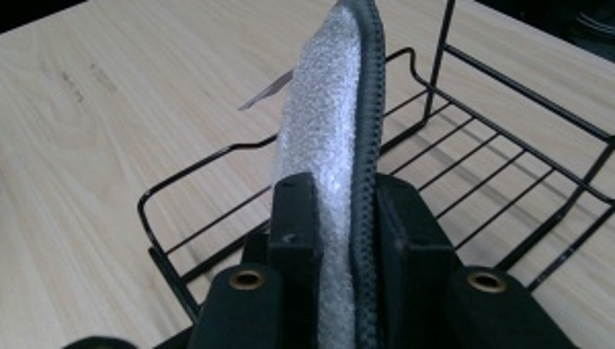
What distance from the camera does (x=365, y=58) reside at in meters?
0.117

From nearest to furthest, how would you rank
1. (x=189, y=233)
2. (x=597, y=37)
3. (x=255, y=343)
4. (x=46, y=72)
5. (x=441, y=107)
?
(x=255, y=343) → (x=189, y=233) → (x=441, y=107) → (x=46, y=72) → (x=597, y=37)

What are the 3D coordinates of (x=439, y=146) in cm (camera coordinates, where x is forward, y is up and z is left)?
(29.9, 1.8, -8.8)

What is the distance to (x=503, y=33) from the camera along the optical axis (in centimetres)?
38.1

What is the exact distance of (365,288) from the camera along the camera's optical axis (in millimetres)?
85

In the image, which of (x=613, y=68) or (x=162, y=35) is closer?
(x=613, y=68)

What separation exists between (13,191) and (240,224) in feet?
0.535

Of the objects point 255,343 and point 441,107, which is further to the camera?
point 441,107

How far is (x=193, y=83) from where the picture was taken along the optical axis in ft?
1.181

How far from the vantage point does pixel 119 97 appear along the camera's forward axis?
354mm

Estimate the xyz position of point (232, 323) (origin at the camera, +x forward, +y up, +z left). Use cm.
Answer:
(6.0, -2.0, 1.0)

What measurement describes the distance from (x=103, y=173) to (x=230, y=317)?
0.897 feet

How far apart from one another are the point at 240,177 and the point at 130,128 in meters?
0.102

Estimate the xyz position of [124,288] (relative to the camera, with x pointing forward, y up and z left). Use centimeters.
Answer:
(24.5, -6.3, 10.2)

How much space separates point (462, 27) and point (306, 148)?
325 mm

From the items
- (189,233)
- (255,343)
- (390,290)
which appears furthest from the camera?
(189,233)

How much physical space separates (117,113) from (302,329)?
30.9 centimetres

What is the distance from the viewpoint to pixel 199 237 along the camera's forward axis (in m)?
0.264

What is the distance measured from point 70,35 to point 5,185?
0.612 ft

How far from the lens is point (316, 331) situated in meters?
0.081

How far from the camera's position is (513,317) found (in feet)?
0.199

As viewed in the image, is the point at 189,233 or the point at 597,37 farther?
the point at 597,37

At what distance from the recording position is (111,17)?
438mm
